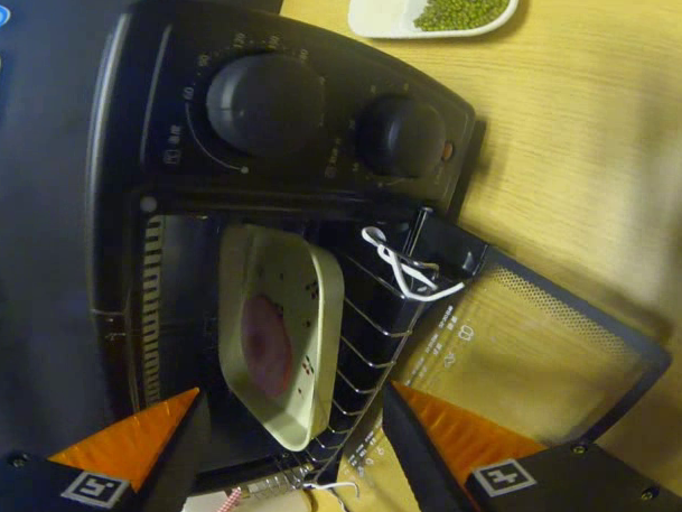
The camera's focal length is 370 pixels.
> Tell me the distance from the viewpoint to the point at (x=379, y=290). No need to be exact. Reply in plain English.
The photo places the point at (x=379, y=290) at a depth of 0.17m.
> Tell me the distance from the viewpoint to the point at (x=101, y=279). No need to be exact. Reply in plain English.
The photo places the point at (x=101, y=279) at a depth of 0.10m.
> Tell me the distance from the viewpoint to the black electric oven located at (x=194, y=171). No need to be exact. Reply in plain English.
The photo places the black electric oven located at (x=194, y=171) at a depth of 0.10m.
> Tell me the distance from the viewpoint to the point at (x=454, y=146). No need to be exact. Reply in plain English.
The photo places the point at (x=454, y=146) at a depth of 0.17m.
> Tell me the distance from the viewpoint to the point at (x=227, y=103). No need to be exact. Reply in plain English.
The photo places the point at (x=227, y=103) at a depth of 0.09m.
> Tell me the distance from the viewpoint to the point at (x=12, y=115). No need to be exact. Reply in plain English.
The photo places the point at (x=12, y=115) at a depth of 0.22m.
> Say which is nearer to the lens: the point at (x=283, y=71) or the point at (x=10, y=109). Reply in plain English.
The point at (x=283, y=71) and the point at (x=10, y=109) differ in depth, and the closer of them is the point at (x=283, y=71).
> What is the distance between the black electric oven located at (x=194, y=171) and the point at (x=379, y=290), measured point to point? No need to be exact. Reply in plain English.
Between the black electric oven located at (x=194, y=171) and the point at (x=379, y=290), the distance is 0.11m.
